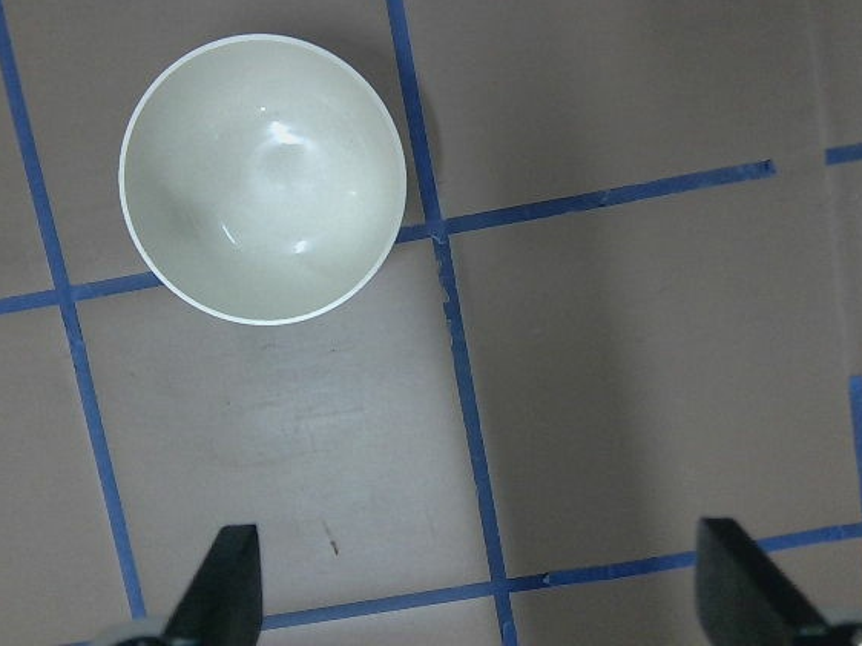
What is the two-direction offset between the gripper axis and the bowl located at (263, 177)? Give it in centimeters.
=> Shift 11 centimeters left and 9 centimeters up.
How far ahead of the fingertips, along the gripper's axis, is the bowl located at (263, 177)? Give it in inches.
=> It's 11 inches.
